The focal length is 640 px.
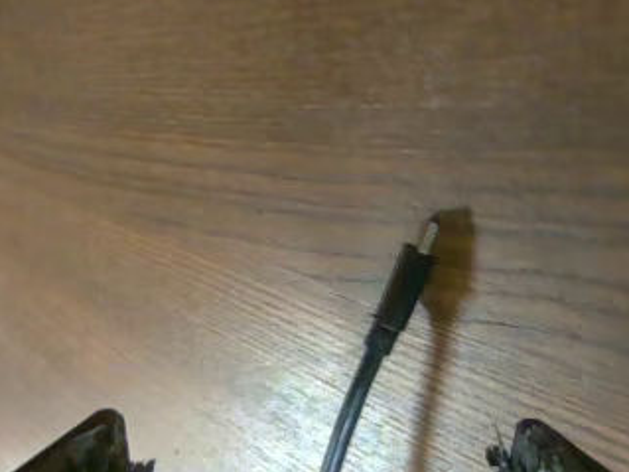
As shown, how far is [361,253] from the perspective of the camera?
0.541ft

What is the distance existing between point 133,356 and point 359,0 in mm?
171

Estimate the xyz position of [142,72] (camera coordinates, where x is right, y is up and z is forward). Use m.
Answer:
(-0.063, 0.061, 0.235)

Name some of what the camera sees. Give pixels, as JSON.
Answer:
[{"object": "cable", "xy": [359, 401]}]

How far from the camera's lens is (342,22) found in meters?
0.162

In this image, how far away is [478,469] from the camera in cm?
14.5

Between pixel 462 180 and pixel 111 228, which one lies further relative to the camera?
pixel 111 228

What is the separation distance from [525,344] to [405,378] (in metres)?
0.035

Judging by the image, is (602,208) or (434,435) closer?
(602,208)

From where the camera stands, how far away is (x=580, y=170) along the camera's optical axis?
121mm

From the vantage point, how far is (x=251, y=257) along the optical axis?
0.198 m

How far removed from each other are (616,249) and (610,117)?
2.5cm

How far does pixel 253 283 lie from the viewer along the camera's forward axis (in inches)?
7.81

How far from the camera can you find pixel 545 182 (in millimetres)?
127

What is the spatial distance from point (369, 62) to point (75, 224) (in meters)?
0.184

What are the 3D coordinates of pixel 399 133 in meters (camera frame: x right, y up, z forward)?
(0.020, 0.025, 0.153)

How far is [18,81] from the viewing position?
32.5 cm

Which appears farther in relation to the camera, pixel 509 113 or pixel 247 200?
pixel 247 200
